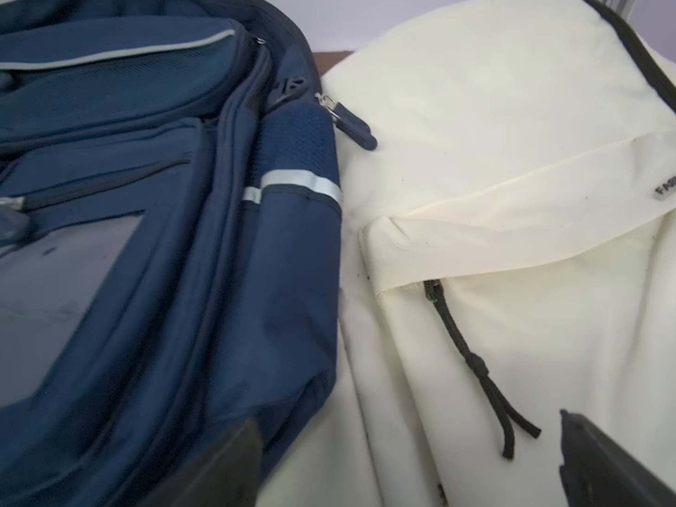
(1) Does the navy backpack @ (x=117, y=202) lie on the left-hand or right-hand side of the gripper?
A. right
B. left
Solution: B
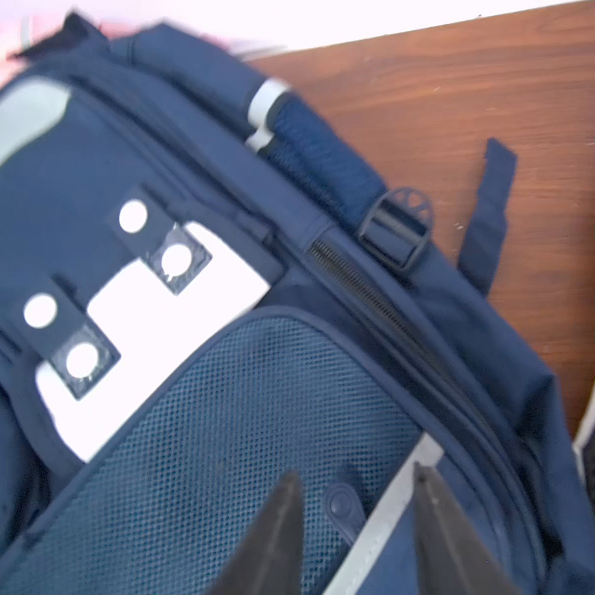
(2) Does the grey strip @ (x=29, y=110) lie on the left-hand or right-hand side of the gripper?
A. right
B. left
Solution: B
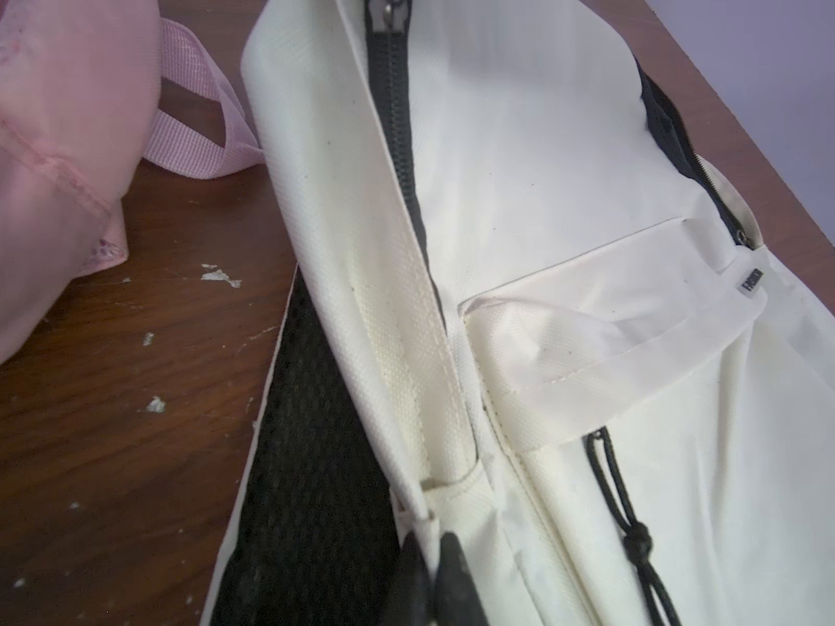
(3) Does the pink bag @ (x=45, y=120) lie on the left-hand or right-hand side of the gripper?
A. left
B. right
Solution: A
